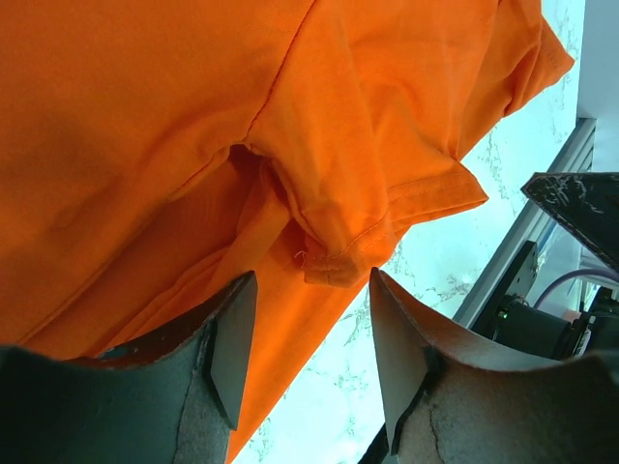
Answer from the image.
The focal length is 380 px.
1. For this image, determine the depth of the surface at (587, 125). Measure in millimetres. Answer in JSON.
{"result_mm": 485}
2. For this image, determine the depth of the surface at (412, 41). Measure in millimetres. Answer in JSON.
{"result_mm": 167}
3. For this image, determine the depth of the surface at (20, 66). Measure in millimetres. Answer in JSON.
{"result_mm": 86}
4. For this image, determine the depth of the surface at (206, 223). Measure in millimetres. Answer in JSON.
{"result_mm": 134}
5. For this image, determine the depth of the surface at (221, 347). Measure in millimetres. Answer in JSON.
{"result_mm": 92}
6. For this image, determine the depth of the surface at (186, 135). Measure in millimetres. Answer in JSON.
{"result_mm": 110}
